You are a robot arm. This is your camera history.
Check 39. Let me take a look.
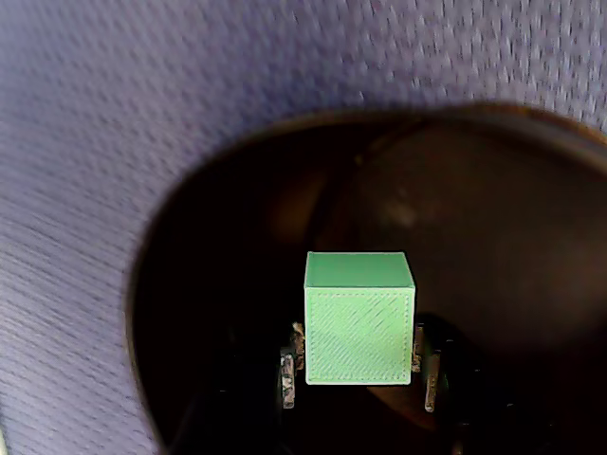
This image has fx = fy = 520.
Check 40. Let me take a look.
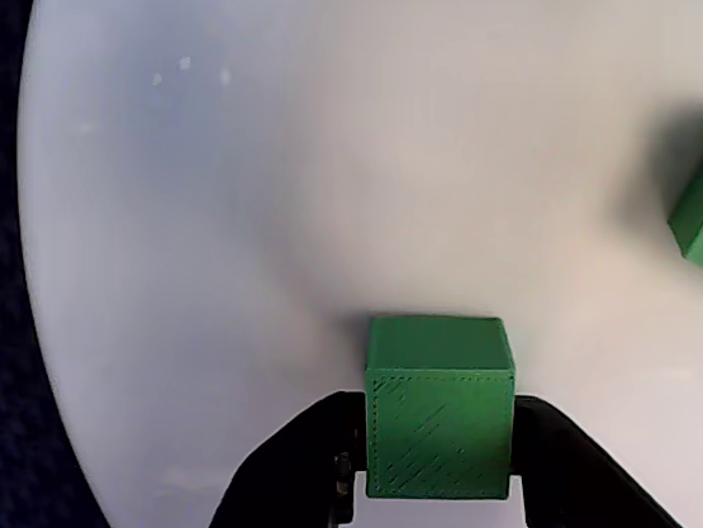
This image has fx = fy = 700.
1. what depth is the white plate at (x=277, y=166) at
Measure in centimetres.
Roughly 10.4 cm
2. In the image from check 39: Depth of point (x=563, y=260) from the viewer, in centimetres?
Roughly 17.4 cm
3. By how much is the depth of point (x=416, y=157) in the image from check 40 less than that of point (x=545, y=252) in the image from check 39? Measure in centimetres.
7.8 cm
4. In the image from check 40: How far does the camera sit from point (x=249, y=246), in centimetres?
Roughly 10.9 cm
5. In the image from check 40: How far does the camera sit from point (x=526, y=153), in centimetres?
Roughly 9.3 cm
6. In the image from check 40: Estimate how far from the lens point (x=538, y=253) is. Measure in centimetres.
Roughly 9.6 cm
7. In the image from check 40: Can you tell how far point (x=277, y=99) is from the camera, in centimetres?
Roughly 10.2 cm
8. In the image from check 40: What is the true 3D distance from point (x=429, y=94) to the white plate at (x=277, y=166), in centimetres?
Roughly 2.6 cm
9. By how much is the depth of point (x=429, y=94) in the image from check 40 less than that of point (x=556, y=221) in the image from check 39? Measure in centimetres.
7.6 cm
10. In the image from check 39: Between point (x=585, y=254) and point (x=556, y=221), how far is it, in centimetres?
Roughly 1.8 cm
